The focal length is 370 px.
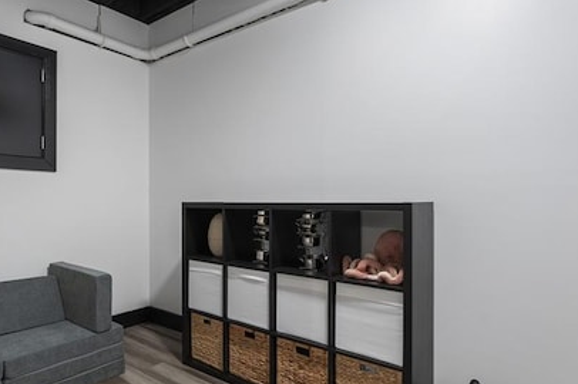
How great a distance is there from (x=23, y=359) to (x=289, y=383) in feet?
5.16

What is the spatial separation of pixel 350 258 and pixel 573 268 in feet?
3.38

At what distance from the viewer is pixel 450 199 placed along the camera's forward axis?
88.3 inches

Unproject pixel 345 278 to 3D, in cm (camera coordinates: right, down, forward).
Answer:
(29, 48, 212)

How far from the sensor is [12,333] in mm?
2273

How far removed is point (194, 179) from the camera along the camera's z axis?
3.31 meters

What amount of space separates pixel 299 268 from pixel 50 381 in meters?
1.68

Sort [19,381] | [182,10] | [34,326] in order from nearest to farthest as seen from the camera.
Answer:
1. [19,381]
2. [34,326]
3. [182,10]

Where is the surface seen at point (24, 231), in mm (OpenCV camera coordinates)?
(-2066, 306, 2644)

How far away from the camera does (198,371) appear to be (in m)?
2.62

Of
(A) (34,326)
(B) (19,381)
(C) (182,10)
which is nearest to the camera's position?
(B) (19,381)

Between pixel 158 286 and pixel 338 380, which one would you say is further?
pixel 158 286

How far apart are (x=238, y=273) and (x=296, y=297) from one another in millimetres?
449

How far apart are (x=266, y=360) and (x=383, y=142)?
1.55m

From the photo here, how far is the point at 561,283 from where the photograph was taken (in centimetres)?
198

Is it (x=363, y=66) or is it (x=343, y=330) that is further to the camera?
(x=363, y=66)

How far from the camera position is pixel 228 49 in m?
3.12

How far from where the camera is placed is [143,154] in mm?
3618

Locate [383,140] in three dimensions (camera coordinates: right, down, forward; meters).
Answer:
(0.56, -0.32, 2.43)

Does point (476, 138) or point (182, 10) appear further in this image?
point (182, 10)

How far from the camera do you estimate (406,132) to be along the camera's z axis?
236cm

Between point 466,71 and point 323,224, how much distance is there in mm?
1126

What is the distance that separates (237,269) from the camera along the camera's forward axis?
2481mm
